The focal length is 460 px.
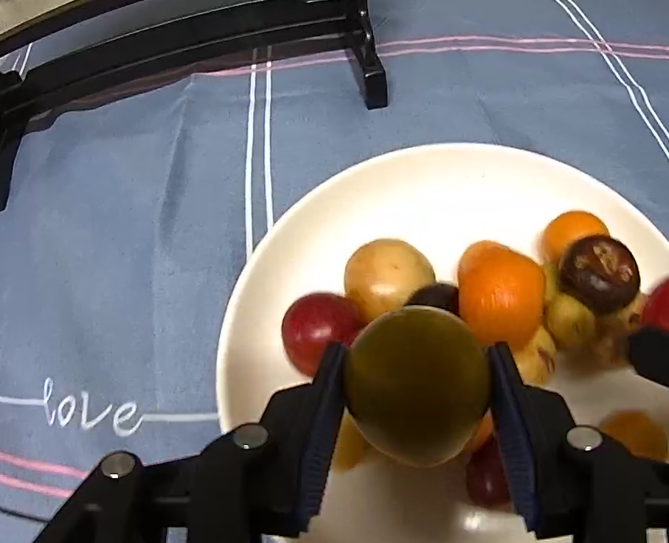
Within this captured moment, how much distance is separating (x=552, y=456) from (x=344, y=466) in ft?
0.425

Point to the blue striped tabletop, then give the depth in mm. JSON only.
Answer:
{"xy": [119, 210], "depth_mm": 284}

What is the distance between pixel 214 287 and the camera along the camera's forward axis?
25.2 cm

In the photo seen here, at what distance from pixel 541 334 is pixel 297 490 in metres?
0.153

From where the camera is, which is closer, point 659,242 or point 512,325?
point 512,325

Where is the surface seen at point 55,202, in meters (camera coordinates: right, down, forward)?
(-0.216, -0.046, 0.296)

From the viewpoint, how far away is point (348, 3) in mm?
308

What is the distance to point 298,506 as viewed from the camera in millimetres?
71

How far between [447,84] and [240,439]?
1.030 ft

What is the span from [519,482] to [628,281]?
0.146 metres

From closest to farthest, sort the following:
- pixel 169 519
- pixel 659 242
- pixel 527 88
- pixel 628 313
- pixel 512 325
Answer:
pixel 169 519 < pixel 512 325 < pixel 628 313 < pixel 659 242 < pixel 527 88

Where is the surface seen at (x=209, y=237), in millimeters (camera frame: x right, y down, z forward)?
(-76, -19, 268)

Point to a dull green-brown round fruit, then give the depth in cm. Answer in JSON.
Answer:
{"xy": [419, 384], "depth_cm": 9.8}

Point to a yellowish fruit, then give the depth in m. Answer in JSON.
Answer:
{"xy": [387, 276], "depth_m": 0.210}

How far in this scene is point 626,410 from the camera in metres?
0.193

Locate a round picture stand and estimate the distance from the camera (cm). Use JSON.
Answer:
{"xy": [179, 18], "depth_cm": 30.3}

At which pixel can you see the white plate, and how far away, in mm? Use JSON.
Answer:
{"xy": [267, 284], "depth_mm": 223}

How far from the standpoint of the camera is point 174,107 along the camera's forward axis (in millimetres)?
332

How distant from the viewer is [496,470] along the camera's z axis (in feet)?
0.528

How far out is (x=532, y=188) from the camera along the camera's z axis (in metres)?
0.244

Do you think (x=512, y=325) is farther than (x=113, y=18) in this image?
No

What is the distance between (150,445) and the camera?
0.699 feet
